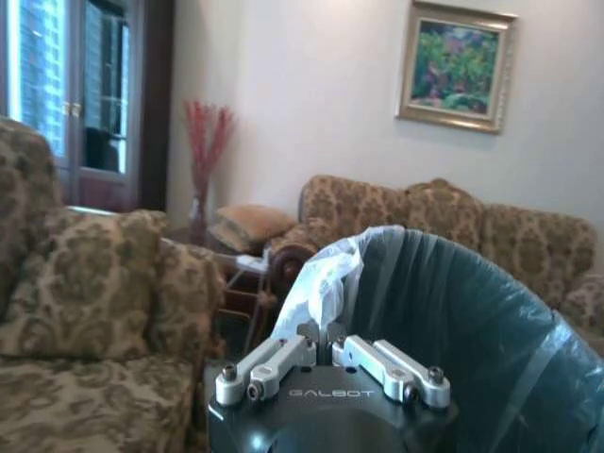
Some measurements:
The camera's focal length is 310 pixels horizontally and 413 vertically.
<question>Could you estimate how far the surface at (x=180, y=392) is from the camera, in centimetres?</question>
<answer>Roughly 89.1 centimetres</answer>
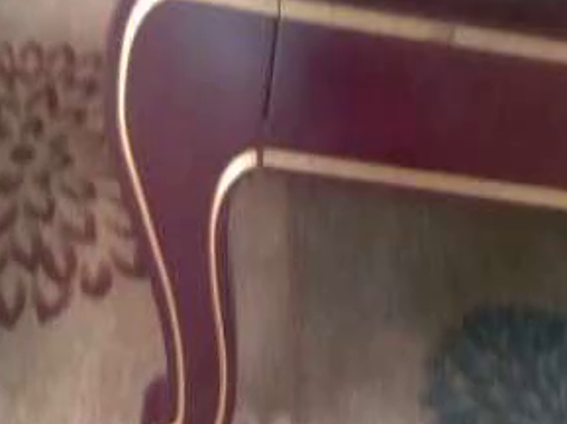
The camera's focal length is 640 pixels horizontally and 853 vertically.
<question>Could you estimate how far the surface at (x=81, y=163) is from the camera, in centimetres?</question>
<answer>Roughly 104.1 centimetres</answer>
